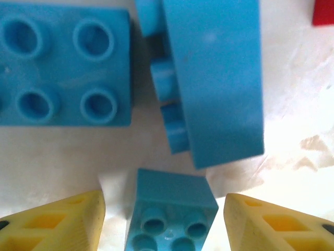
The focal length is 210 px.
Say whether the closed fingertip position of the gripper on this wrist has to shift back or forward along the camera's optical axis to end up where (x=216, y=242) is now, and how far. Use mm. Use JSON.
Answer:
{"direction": "forward", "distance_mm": 18}

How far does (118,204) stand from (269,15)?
98mm

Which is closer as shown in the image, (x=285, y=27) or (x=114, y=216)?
(x=285, y=27)

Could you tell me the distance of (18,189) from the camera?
89 millimetres

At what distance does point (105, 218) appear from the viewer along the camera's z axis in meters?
0.10

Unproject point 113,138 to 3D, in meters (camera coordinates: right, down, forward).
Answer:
(-0.020, 0.004, 0.083)

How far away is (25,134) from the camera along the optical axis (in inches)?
3.12

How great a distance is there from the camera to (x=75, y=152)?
0.275ft

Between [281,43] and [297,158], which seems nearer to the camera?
[281,43]

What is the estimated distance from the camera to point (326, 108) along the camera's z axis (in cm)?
8.6

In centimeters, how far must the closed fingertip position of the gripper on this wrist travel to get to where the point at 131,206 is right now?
1.6

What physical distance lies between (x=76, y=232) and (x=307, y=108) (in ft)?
0.33

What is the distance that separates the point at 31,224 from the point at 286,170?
107 millimetres

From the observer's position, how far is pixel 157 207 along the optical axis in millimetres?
74

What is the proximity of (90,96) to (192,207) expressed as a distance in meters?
0.05

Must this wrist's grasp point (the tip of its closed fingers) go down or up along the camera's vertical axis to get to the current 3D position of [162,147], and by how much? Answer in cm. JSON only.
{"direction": "up", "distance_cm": 2.6}

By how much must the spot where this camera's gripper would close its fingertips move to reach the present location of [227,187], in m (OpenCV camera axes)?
(0.030, -0.006, 0.004)

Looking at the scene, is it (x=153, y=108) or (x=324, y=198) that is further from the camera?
(x=324, y=198)

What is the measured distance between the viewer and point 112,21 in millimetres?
49

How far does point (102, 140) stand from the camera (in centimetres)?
8.3

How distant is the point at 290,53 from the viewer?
0.249 ft

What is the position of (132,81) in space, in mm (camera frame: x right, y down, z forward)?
(-10, -15, 70)

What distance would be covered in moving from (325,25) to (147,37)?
0.06 m

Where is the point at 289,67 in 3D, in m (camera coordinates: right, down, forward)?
(0.048, -0.023, 0.078)

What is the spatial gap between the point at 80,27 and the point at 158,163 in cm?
6.0
